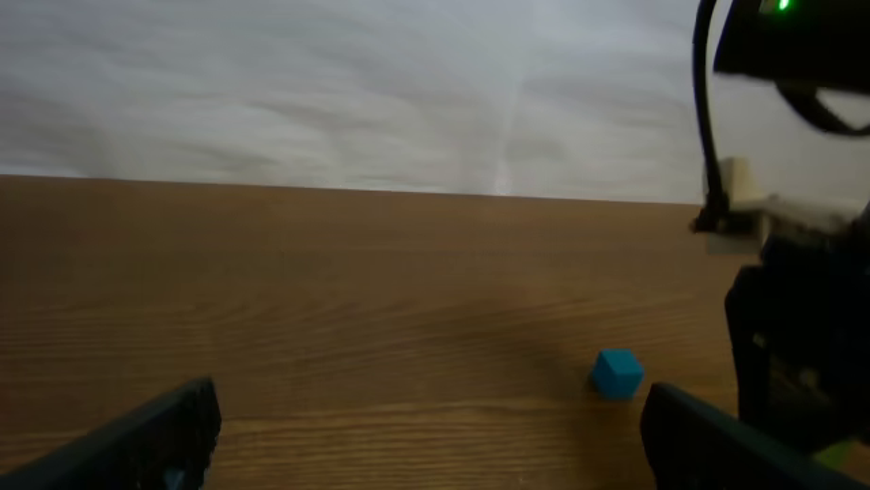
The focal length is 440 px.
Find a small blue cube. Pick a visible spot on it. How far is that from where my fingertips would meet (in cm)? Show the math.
Where the fingertips would meet: pixel (426, 409), depth ≈ 9.6 cm
Small blue cube: pixel (616, 372), depth ≈ 33.7 cm
Forward = object depth - fingertip depth = 33.7 - 9.6 = 24.1 cm
Right of the fingertips ≈ 14.7 cm
Down from the fingertips ≈ 6.1 cm
Distance = sqrt(forward^2 + right^2 + down^2) = sqrt(24.1^2 + 14.7^2 + 6.1^2) = 28.9 cm
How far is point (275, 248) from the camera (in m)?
0.476
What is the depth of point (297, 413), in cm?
30.0
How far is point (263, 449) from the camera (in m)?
0.273
